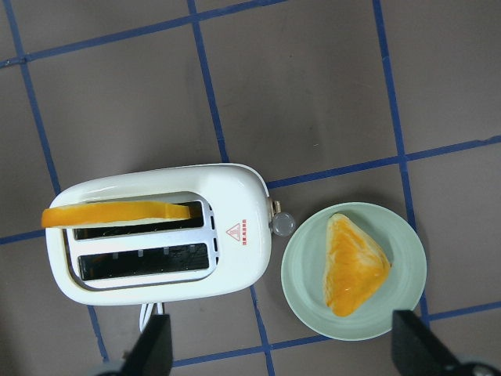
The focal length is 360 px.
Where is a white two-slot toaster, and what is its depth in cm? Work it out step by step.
Location: (213, 254)
Edges: (48, 249), (270, 222)
Size in the image = √((270 − 48)² + (249 − 222)²) = 224 px
True size ≈ 22.3 cm
Distance from the camera = focal length × true size ÷ size in the image = 360 × 22.3 ÷ 224 = 35.8 cm
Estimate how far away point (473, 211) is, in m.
0.509
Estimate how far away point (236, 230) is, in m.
0.351
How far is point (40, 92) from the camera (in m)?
0.501
